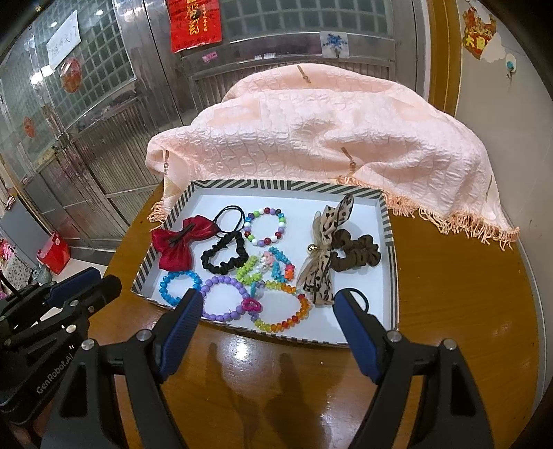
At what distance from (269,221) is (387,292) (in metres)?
0.197

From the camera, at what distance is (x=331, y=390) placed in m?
0.171

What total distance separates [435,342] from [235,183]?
1.252 feet

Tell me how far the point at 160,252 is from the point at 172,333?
25.7 cm

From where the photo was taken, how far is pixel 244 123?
33.4 centimetres

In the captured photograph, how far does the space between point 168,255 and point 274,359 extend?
0.195m

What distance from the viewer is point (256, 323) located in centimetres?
22.7

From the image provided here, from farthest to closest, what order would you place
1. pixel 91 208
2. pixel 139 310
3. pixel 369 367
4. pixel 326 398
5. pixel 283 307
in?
pixel 91 208, pixel 139 310, pixel 283 307, pixel 326 398, pixel 369 367

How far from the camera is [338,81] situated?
387 mm

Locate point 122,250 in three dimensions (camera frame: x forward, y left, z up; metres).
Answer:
(0.348, 0.287, -0.028)

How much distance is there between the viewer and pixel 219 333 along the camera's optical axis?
0.231 m

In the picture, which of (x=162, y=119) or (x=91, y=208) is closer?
(x=162, y=119)

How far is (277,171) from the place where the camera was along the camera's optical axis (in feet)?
1.287

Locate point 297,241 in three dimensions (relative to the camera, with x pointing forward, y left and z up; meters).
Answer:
(0.294, -0.042, -0.007)

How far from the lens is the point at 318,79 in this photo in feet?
1.324

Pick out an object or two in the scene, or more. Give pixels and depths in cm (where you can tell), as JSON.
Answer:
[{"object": "purple bracelet", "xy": [221, 297]}, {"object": "tray", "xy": [389, 242], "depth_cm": 23.9}]

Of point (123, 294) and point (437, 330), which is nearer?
point (437, 330)

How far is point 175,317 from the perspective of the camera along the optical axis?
3.35 inches
